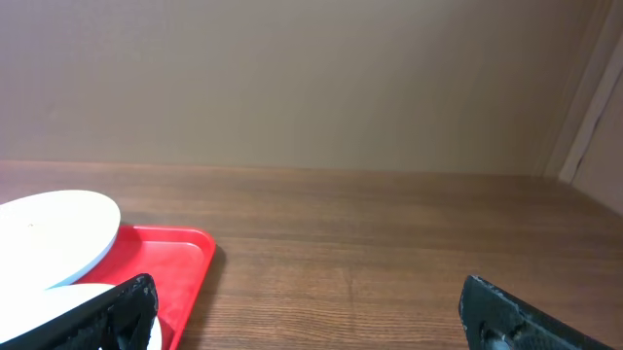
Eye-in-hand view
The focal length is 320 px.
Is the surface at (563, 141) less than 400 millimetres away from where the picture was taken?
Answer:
No
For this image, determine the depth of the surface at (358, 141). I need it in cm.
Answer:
61.5 centimetres
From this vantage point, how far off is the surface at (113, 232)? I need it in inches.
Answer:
14.1 inches
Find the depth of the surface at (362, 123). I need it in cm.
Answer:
59.9 centimetres
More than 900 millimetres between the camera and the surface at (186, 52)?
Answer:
No
